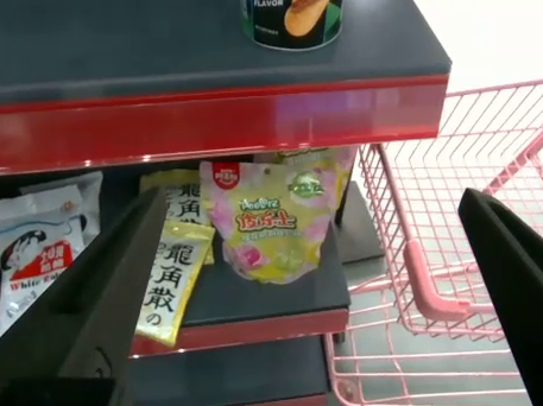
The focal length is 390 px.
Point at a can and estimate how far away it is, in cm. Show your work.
Pixel: (286, 24)
Edges: (244, 25), (341, 25)
Size in pixels = 341 − 244 = 97 px
True size ≈ 6.1 cm
Depth = focal length × true size ÷ size in pixels = 390 × 6.1 ÷ 97 = 24.5 cm
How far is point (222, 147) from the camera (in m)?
0.245
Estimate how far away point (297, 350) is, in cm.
90.1
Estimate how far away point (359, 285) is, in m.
1.132
